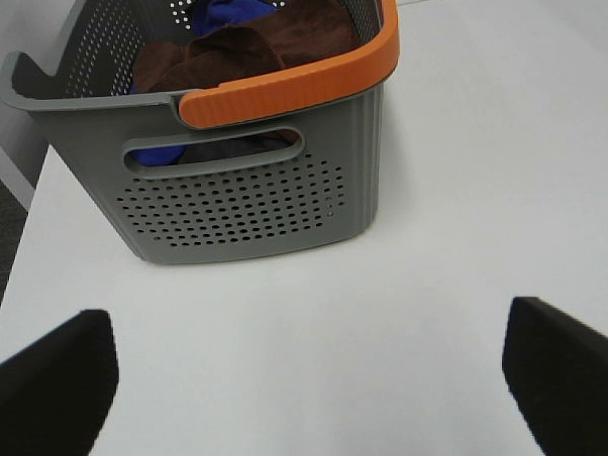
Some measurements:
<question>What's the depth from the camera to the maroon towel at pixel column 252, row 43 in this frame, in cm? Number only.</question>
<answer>49.2</answer>
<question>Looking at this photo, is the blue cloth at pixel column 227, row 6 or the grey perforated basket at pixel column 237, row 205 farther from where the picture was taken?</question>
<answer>blue cloth</answer>
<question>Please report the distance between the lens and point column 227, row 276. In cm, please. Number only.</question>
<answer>43.7</answer>
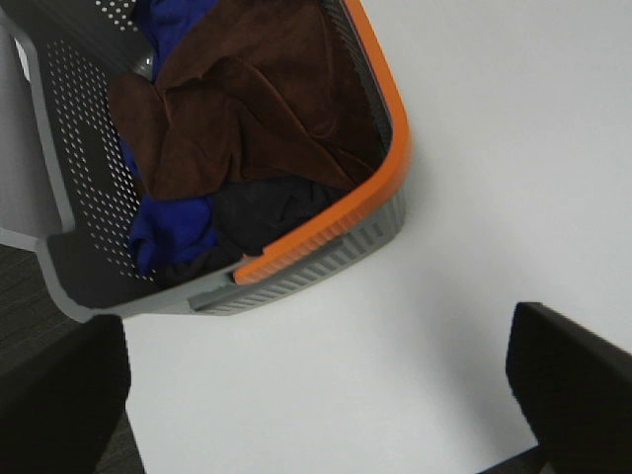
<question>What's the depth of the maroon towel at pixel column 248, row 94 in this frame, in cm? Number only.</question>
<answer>46.4</answer>
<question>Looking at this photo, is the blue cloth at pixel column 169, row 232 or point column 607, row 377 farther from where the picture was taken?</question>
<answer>blue cloth at pixel column 169, row 232</answer>
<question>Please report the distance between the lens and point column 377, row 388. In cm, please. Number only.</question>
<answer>43.8</answer>
